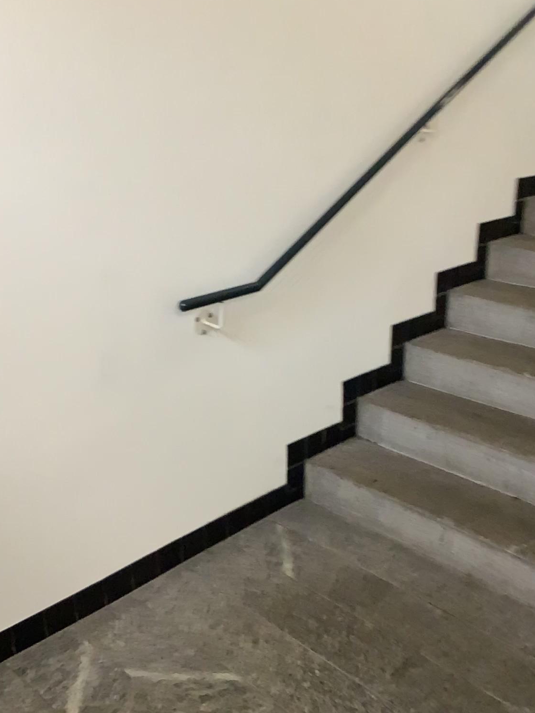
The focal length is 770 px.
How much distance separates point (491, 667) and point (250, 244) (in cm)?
141

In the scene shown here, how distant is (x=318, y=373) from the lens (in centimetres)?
282

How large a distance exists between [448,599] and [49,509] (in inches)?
47.3

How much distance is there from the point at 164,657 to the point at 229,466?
27.6 inches

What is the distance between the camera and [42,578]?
6.98 ft

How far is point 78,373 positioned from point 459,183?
1906 millimetres

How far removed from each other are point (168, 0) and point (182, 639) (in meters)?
1.72

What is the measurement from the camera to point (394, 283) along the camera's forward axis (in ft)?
9.98

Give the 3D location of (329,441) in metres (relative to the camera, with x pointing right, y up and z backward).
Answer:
(0.24, -0.33, -2.92)

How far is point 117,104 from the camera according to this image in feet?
6.43

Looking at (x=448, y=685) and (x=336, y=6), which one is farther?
(x=336, y=6)

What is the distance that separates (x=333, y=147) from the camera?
2.59m

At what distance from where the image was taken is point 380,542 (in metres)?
2.60

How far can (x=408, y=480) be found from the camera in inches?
106

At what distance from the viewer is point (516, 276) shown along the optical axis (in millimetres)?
3297

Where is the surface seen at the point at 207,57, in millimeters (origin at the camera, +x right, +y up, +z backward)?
(-164, 820, -2126)

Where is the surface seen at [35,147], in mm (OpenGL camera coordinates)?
(-548, 493, -1829)

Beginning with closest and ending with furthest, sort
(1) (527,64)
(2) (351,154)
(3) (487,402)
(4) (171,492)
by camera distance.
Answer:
(4) (171,492)
(2) (351,154)
(3) (487,402)
(1) (527,64)

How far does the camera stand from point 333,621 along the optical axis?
221 centimetres

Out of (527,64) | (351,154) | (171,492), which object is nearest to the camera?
(171,492)

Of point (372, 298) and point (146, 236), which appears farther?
point (372, 298)

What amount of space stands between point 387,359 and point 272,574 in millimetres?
1089

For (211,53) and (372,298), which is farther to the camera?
(372,298)
